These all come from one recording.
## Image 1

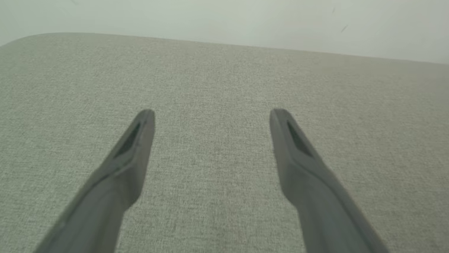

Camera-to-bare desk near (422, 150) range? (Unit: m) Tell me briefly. Around 0.274 metres.
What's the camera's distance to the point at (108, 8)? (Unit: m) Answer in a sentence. It's about 0.582 metres away.
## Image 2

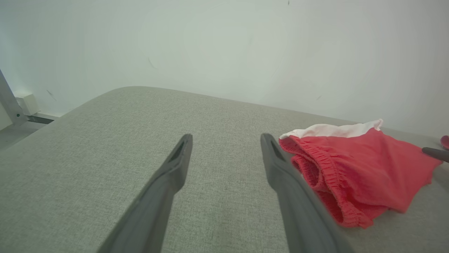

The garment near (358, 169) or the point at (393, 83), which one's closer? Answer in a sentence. The garment near (358, 169) is the nearer one.
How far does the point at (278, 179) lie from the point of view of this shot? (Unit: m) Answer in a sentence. The point at (278, 179) sits about 0.080 metres away.
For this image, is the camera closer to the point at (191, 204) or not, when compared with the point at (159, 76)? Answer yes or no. yes
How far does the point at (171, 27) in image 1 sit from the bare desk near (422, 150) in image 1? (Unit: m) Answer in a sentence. That's roughly 0.510 metres.
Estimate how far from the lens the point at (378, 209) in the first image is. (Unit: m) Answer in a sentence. I'd say 0.222 metres.
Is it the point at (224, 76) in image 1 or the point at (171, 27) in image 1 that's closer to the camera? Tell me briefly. Going with the point at (224, 76) in image 1.
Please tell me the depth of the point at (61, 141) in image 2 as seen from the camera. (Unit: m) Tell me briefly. About 0.245 metres from the camera.
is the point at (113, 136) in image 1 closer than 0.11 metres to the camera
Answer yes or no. no
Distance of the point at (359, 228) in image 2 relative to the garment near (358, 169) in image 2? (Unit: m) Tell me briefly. About 0.072 metres apart.
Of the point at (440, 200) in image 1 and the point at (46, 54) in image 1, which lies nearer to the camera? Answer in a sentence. Pretty sure it's the point at (440, 200) in image 1.
